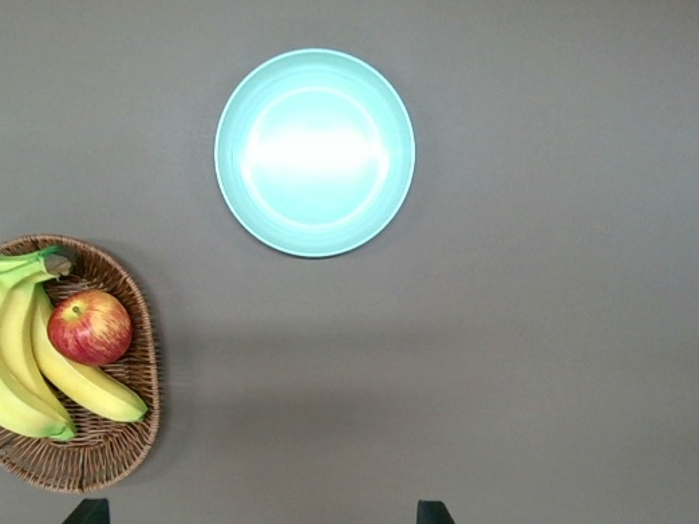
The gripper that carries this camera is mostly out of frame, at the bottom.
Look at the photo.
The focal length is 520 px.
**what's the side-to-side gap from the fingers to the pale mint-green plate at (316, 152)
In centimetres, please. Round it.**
3cm right

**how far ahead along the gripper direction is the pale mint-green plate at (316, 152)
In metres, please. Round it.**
roughly 0.38m

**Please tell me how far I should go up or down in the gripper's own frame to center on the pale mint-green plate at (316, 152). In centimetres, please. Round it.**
20cm up

